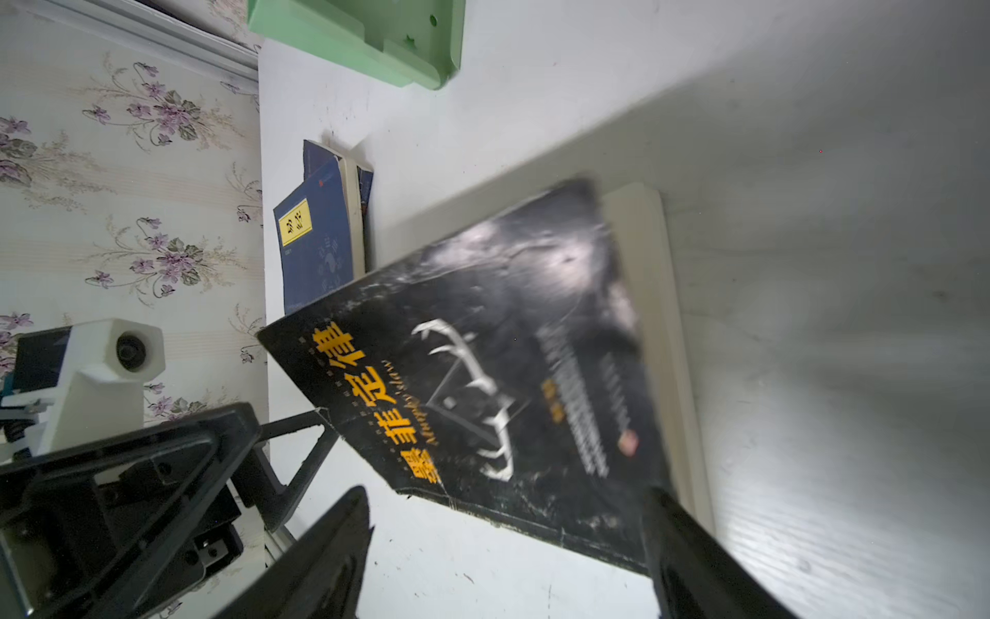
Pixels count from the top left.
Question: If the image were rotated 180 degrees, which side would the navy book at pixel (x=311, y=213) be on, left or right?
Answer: right

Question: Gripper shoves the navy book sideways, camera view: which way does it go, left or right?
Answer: left

